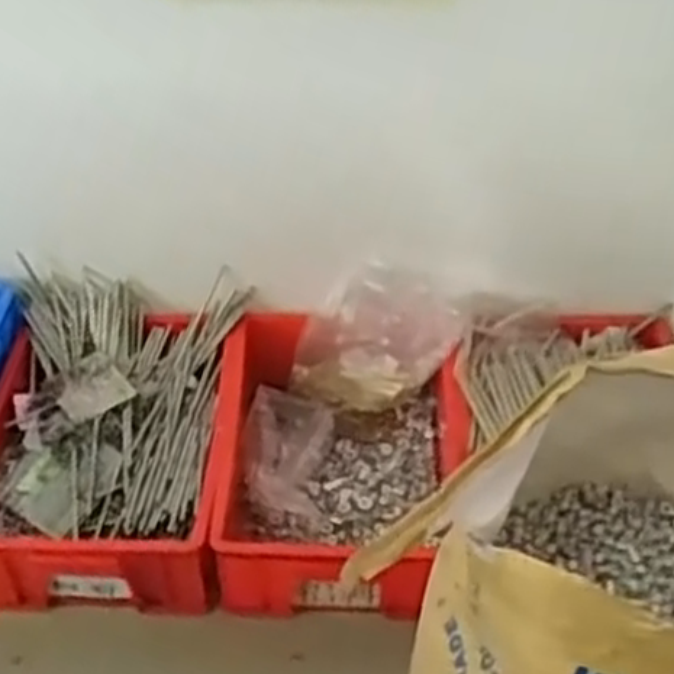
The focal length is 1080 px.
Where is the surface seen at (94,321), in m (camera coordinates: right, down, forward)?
(-0.354, -0.023, 1.582)

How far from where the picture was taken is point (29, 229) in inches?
75.34

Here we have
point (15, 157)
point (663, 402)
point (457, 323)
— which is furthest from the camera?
point (15, 157)

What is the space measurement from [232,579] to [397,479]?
29.6 cm

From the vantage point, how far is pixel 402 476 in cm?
151.1

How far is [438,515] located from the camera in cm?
73.9

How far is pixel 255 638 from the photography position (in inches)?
53.56

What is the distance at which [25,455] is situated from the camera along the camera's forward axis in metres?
1.435

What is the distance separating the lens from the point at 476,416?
1.441 meters

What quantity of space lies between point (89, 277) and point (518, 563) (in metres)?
1.073

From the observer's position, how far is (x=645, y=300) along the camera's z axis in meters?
2.073

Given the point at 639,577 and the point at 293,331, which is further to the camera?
the point at 293,331

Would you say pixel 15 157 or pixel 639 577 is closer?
pixel 639 577

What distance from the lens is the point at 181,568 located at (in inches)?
52.06

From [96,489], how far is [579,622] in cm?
80.0

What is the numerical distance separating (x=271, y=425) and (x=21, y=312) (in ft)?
1.344

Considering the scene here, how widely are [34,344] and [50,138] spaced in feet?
1.158

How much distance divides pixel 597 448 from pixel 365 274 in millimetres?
592

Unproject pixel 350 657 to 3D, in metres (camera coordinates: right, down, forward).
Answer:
(0.016, 0.391, 1.328)

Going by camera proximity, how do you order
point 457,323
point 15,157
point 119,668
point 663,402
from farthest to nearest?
point 15,157 > point 457,323 > point 119,668 > point 663,402

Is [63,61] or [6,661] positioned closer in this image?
[6,661]

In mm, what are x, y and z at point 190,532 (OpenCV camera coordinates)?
(-179, 239, 1328)

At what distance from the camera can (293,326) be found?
1.586 meters
